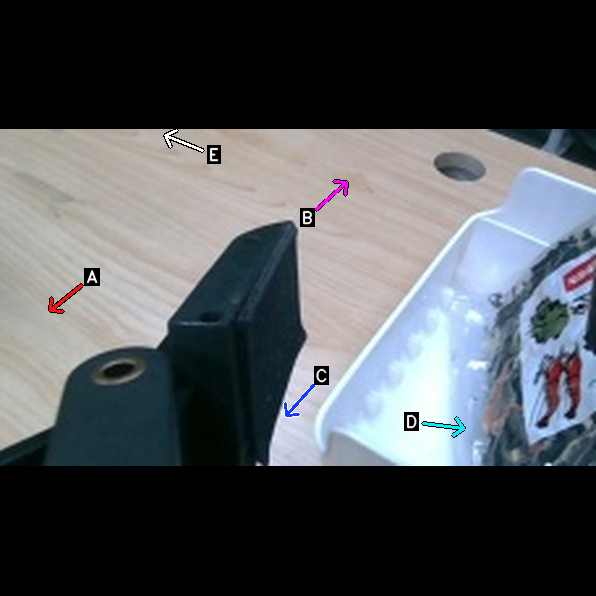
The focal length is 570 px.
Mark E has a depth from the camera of 52.7 cm.
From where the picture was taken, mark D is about 32.0 cm away.
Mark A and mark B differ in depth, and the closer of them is mark A.
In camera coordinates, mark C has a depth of 33.2 cm.
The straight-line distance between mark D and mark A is 26.3 cm.
